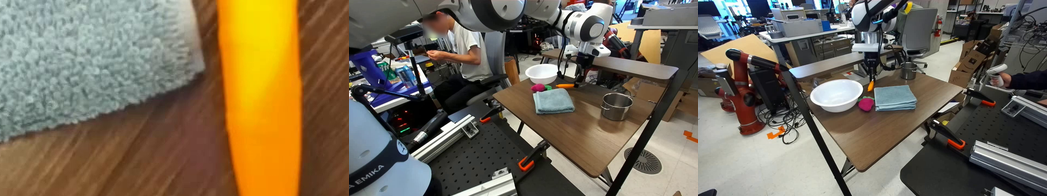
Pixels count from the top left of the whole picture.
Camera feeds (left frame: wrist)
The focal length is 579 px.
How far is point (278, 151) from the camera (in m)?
0.160
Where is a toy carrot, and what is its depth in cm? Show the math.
Pixel: (260, 55)
Endpoints: (222, 74), (300, 71)
Size in pixels = √((300 − 222)² + (74 − 71)²) = 78 px
Real size ≈ 2.1 cm
Depth = focal length × real size / size in pixels = 579 × 2.1 / 78 = 15.6 cm
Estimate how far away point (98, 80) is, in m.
0.172
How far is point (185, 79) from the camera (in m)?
0.180
